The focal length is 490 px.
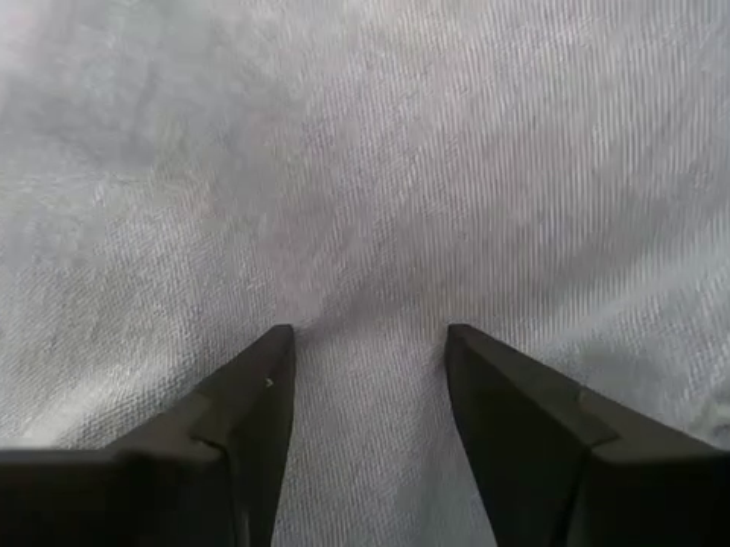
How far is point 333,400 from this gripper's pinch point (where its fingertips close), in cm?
1.4

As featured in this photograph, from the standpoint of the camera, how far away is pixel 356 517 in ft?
0.361

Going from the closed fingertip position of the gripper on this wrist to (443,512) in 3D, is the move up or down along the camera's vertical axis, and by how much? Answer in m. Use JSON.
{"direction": "down", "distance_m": 0.034}

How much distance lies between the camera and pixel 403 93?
11.5 centimetres

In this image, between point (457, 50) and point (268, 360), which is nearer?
point (268, 360)

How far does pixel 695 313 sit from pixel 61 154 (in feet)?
0.491

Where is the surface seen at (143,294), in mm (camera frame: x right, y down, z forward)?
(-52, 5, 111)

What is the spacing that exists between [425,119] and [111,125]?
0.247ft

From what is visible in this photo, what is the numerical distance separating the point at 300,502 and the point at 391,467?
0.022 metres

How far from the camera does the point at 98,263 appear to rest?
0.112m

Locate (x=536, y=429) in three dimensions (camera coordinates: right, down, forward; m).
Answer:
(0.025, 0.023, 0.075)

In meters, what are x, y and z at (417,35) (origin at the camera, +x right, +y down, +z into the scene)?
(0.012, -0.055, 0.115)

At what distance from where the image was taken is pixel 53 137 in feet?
0.382

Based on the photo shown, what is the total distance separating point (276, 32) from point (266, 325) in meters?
0.069

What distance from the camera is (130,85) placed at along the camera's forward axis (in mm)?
115

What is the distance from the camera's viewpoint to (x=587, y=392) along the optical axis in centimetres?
7.5

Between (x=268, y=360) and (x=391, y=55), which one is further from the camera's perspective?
(x=391, y=55)

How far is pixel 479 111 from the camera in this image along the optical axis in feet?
0.375

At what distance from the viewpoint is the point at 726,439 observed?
0.109 meters

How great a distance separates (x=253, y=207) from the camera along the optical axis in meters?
0.116

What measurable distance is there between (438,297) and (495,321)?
1.3cm

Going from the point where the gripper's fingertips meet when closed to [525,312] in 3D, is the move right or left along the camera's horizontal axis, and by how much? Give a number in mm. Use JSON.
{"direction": "right", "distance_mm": 34}

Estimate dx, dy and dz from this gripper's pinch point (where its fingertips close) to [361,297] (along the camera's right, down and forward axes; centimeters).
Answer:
(-0.3, -1.4, 0.4)
